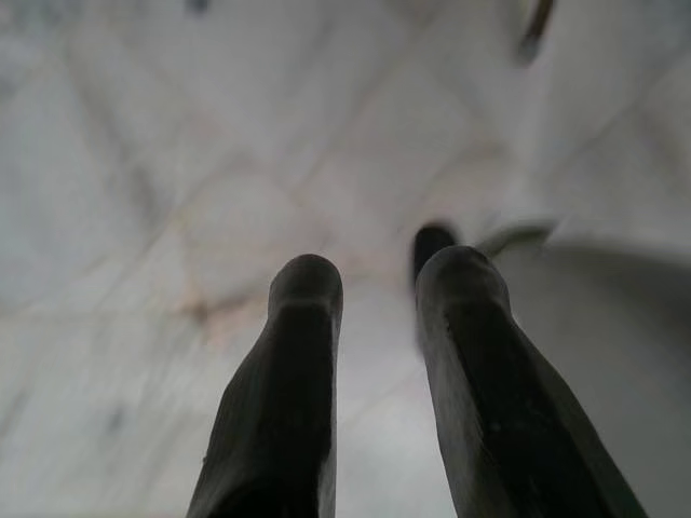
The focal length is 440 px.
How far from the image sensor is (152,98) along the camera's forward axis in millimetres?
611

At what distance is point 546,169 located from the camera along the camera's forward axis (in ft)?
1.901

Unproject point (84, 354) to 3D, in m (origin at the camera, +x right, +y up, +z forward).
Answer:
(-0.385, -0.140, 0.637)

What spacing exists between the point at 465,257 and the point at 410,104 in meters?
0.539

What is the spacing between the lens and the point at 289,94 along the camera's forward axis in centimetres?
59.6

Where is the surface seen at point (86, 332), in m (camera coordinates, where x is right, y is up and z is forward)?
(-0.380, -0.108, 0.635)

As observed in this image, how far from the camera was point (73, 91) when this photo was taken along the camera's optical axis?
2.036 ft

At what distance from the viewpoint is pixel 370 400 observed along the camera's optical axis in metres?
0.605

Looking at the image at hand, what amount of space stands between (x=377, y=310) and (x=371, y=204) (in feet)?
0.472

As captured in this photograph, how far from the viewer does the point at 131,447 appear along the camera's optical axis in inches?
25.12

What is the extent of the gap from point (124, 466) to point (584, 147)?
785 millimetres

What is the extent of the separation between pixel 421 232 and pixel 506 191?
0.409 feet

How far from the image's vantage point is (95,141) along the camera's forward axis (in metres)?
0.621

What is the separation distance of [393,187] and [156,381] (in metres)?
0.436

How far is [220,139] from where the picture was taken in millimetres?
606

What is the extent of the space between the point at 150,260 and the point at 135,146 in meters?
0.162

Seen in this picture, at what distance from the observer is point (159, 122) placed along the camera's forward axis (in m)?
0.611

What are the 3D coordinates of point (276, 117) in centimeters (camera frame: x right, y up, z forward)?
(-9.8, 19.3, 59.9)
